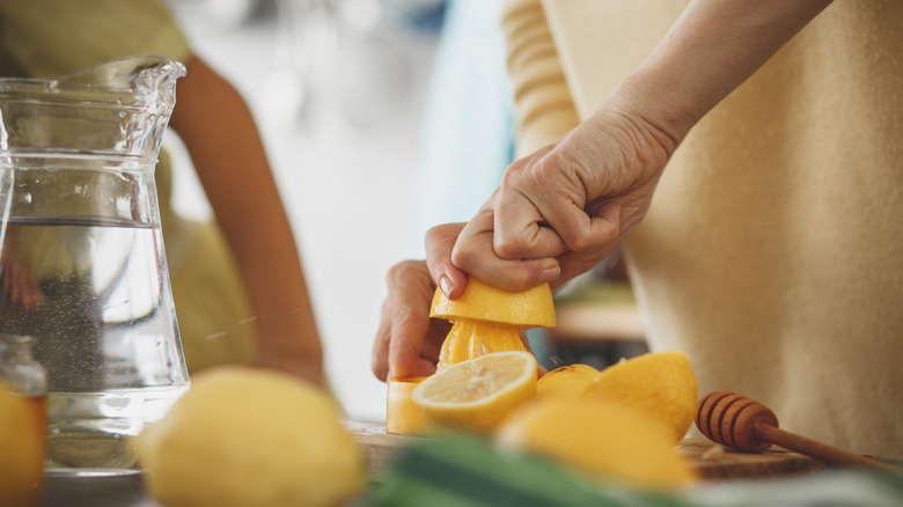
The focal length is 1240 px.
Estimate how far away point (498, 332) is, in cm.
68.9
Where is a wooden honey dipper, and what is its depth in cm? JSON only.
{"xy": [765, 431], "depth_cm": 60.9}
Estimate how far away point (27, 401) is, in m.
0.475
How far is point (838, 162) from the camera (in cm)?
81.8
